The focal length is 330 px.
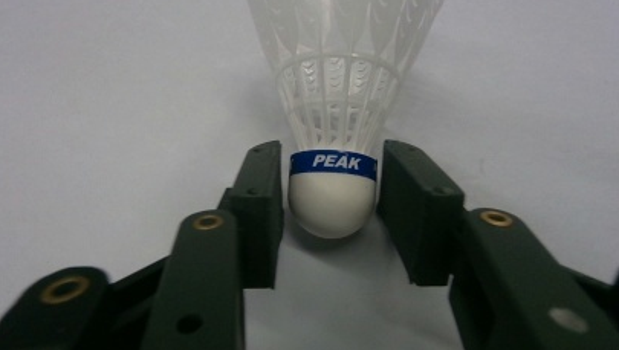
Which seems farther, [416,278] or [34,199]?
[34,199]

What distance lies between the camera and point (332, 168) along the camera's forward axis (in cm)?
8.5

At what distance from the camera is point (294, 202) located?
8.9 cm

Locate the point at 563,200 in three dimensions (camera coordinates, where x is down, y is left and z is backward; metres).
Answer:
(0.008, -0.083, -0.108)

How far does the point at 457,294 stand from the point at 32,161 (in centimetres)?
15.5

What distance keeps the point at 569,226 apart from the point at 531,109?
0.149 feet

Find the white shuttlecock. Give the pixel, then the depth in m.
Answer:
(332, 107), 0.088 m

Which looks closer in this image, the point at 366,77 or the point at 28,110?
the point at 366,77

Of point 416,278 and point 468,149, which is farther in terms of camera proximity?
point 468,149

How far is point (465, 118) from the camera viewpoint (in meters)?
0.124

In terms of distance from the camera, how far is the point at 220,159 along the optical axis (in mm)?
123

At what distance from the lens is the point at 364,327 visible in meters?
0.096

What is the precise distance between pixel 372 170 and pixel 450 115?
0.055m

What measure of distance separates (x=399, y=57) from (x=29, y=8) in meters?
0.192

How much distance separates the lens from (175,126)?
5.16 inches

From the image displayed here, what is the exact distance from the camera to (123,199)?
119 mm

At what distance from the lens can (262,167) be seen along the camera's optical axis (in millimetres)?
86

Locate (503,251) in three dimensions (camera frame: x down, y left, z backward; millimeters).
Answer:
(14, -36, -61)
